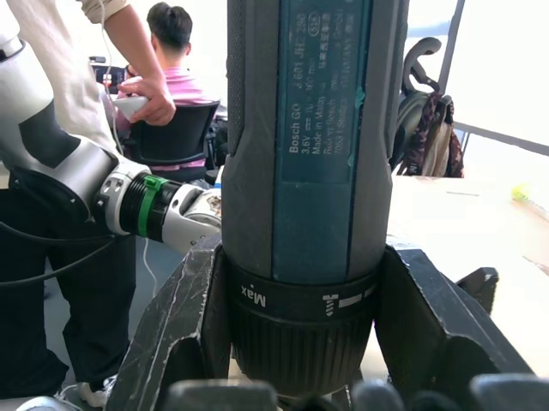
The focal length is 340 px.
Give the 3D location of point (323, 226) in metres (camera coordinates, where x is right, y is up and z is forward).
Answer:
(0.010, -0.005, 0.066)

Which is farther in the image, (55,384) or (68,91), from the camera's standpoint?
(55,384)

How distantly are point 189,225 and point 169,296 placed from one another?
210 mm

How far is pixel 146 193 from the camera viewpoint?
0.28m

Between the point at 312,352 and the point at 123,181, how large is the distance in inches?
10.10

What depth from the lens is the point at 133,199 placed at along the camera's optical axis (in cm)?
28.5

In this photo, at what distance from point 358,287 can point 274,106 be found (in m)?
0.04

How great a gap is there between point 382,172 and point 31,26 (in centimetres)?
67.9

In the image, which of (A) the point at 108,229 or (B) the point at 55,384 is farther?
(B) the point at 55,384

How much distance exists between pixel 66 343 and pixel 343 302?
993mm

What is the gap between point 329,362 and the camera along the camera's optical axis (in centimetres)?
7.9

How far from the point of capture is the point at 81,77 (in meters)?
0.65

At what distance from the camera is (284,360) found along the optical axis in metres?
0.08

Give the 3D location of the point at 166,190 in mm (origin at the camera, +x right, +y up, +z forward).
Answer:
(-90, 10, 285)

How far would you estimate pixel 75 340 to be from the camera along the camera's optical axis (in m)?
0.84

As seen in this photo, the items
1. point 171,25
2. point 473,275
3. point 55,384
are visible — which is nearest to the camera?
point 473,275

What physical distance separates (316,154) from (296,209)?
0.44 inches

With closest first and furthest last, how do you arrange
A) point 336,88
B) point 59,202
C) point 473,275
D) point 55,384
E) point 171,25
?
1. point 336,88
2. point 473,275
3. point 59,202
4. point 55,384
5. point 171,25

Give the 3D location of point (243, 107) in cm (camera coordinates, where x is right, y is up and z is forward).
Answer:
(-0.6, 1.8, 6.5)

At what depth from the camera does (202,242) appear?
8.4 centimetres

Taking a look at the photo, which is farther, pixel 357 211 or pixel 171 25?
pixel 171 25

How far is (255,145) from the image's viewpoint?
65 millimetres

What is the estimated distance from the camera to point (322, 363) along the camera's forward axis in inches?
3.08
